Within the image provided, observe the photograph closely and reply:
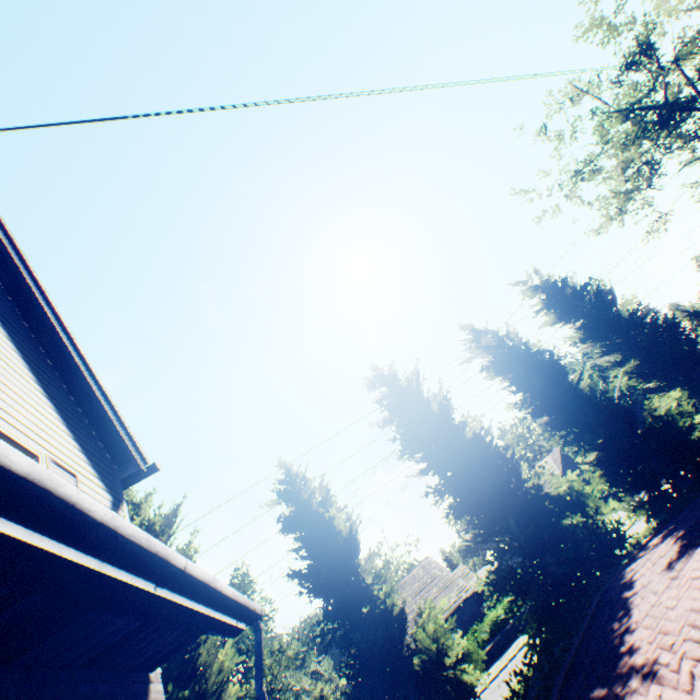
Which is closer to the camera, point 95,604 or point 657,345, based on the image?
point 95,604

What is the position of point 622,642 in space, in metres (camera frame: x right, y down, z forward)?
(3.83, 4.10, 4.91)

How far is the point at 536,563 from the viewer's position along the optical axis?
438 inches

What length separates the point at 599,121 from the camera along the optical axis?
23938 mm

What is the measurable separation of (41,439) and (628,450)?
1666cm

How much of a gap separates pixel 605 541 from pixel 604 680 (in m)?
6.79

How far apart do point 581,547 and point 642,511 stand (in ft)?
16.7

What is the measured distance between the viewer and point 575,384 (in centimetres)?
1427

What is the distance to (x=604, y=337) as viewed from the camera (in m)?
17.2

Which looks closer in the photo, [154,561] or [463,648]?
[154,561]

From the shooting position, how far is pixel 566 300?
18.6 m

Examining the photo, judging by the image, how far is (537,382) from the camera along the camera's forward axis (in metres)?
14.6

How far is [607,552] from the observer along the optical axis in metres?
10.7

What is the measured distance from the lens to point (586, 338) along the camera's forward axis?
17578 mm

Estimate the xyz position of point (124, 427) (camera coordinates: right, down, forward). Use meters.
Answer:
(-4.40, 1.50, 6.82)

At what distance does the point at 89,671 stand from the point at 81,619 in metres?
1.16

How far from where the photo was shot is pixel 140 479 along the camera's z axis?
692 cm

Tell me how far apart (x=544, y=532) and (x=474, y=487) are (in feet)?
7.66

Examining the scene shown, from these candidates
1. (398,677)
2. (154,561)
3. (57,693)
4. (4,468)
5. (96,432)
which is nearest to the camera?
(4,468)

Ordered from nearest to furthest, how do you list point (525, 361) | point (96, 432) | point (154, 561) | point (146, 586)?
1. point (154, 561)
2. point (146, 586)
3. point (96, 432)
4. point (525, 361)

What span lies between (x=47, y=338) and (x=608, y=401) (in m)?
16.6

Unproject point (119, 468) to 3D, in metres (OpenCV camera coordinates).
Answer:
(-4.46, 2.30, 6.79)

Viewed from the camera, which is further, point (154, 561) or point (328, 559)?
point (328, 559)
